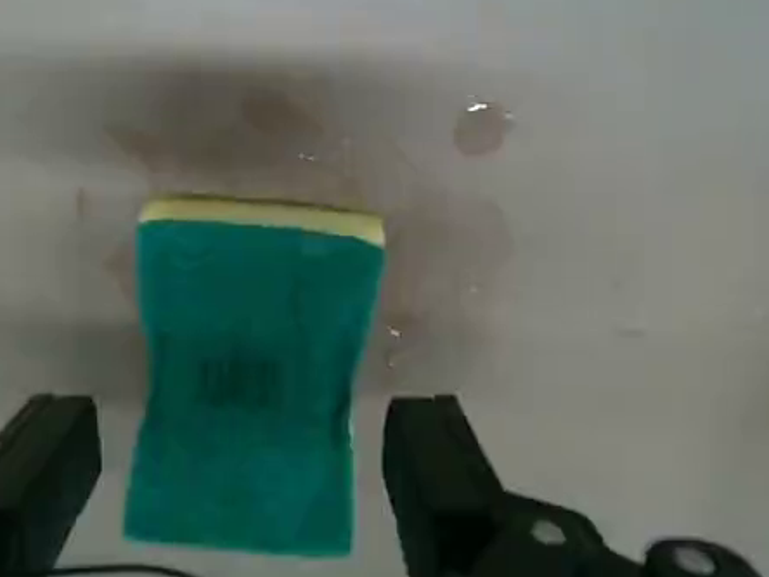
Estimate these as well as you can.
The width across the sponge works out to 5.7 cm.
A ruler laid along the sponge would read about 10.1 cm.
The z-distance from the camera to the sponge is 18.0 cm.
